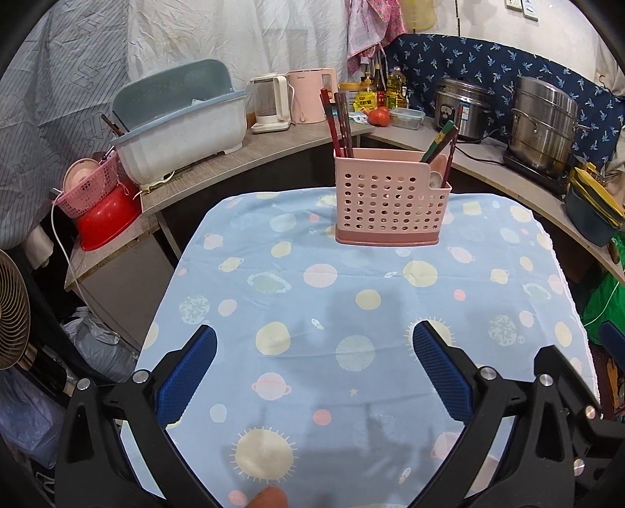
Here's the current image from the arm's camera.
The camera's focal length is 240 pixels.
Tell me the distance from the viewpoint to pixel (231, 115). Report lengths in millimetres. around 562 millimetres
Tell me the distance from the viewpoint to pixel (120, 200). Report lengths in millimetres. around 533 millimetres
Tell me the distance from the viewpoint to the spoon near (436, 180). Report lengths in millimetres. around 356 millimetres
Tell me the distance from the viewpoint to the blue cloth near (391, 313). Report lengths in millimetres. around 299 millimetres
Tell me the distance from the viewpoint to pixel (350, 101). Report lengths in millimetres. around 959 millimetres
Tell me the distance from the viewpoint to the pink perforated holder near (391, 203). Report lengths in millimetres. around 341 millimetres
